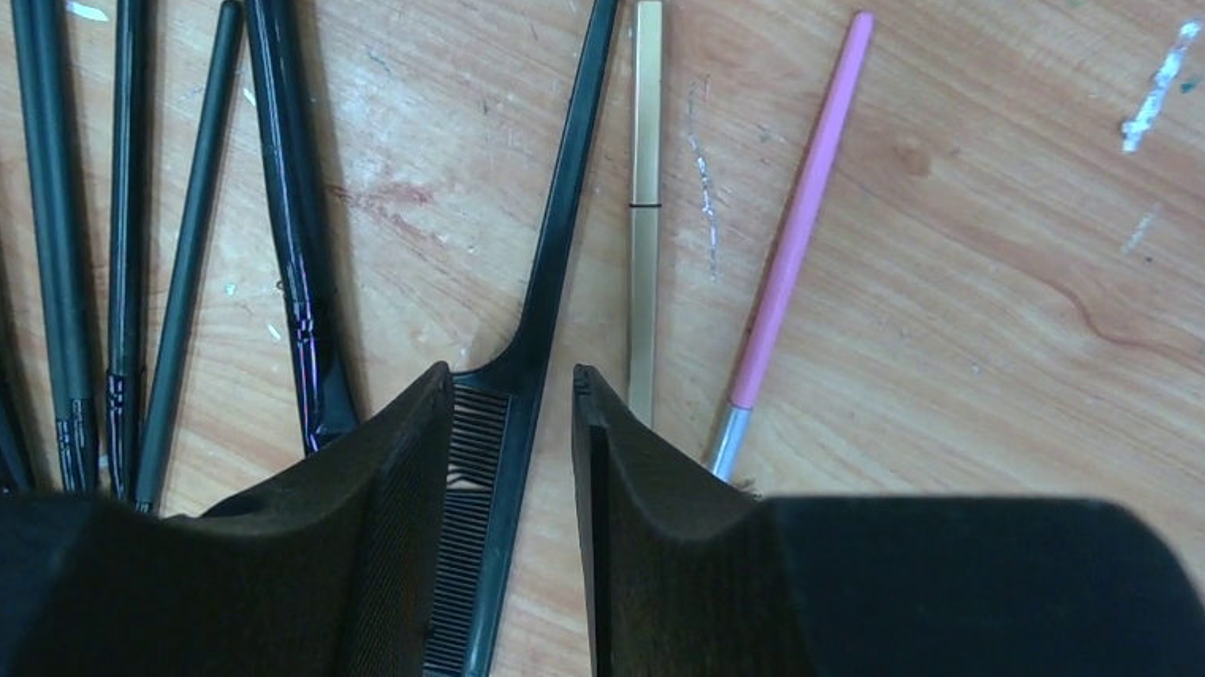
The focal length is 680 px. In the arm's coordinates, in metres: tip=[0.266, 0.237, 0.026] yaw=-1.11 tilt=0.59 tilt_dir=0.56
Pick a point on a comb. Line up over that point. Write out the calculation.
Comb: at (499, 391)
Spot straight below the gripper: (518, 366)
Offset right in the picture ≈ -0.004 m
Offset up in the picture ≈ -0.006 m
Picture right, in the arm's axes = (cos(yaw), sin(yaw)) = (cos(-1.11), sin(-1.11)) = (0.445, -0.896)
Picture up, in the arm's axes = (-sin(yaw), cos(yaw)) = (0.896, 0.445)
Move = offset right × picture right + offset up × picture up = -0.004 × (0.445, -0.896) + (-0.006) × (0.896, 0.445) = (-0.007, 0.001) m
Goal = tip + move = (0.266, 0.237) + (-0.007, 0.001) = (0.259, 0.238) m
Distance to move = √((-0.007)² + 0.001²) = 0.007 m
Lined up before the move (within 0.02 m)? 0.007 < 0.02, so yes
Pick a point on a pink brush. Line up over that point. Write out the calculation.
Pink brush: at (787, 258)
Spot straight below the gripper: (518, 366)
Offset right in the picture ≈ 0.058 m
Offset up in the picture ≈ 0.027 m
Picture right, in the arm's axes = (cos(yaw), sin(yaw)) = (cos(-1.11), sin(-1.11)) = (0.445, -0.896)
Picture up, in the arm's axes = (-sin(yaw), cos(yaw)) = (0.896, 0.445)
Move = offset right × picture right + offset up × picture up = 0.058 × (0.445, -0.896) + 0.027 × (0.896, 0.445) = (0.050, -0.040) m
Goal = tip + move = (0.266, 0.237) + (0.050, -0.040) = (0.316, 0.197) m
Distance to move = √(0.050² + (-0.040)²) = 0.064 m
Lined up before the move (within 0.02 m)? 0.064 ≥ 0.02, so no
